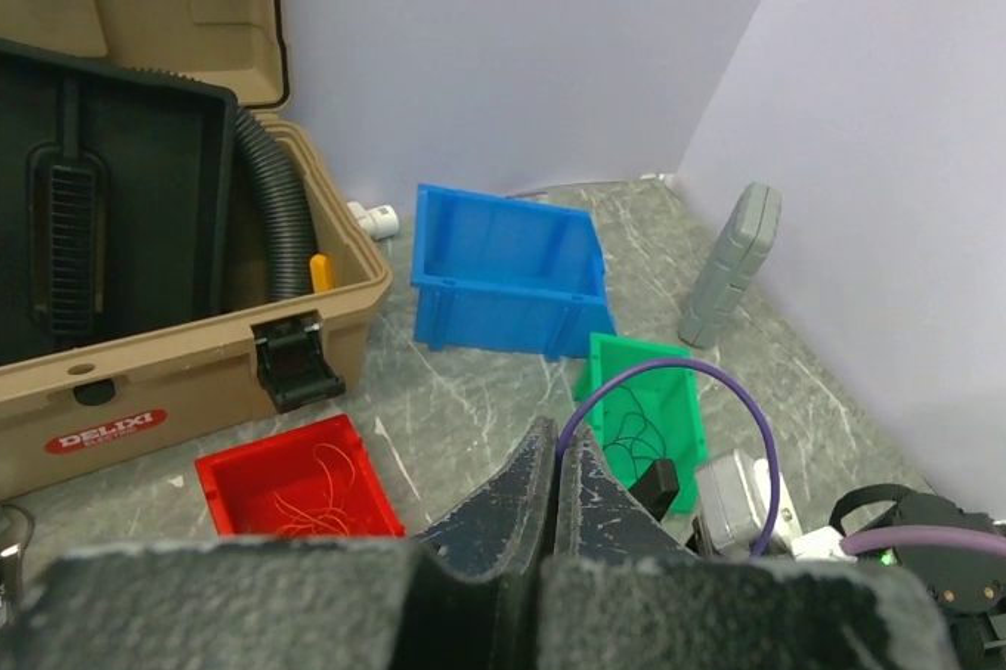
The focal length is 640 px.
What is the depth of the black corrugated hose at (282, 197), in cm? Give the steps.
Real span ≈ 4.3 cm
Edges: (256, 204), (305, 193)
Span in the image = √((305 − 256)² + (204 − 193)²) = 50 px
Distance = focal length × real span / span in the image = 640 × 4.3 / 50 = 55.0 cm
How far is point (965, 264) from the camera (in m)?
0.76
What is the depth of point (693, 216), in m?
1.04
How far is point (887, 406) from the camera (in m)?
0.90
